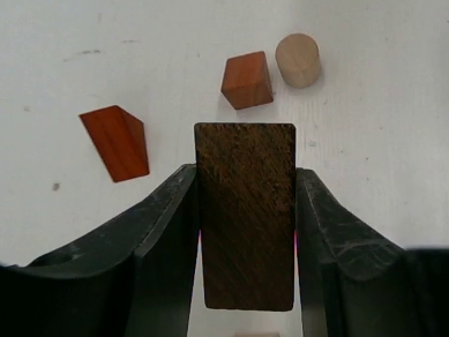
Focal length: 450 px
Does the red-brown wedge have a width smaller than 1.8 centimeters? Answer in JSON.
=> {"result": false}
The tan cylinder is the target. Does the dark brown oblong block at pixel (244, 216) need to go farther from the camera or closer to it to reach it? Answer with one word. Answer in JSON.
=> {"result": "farther"}
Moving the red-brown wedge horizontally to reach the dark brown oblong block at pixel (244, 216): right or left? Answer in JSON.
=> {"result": "right"}
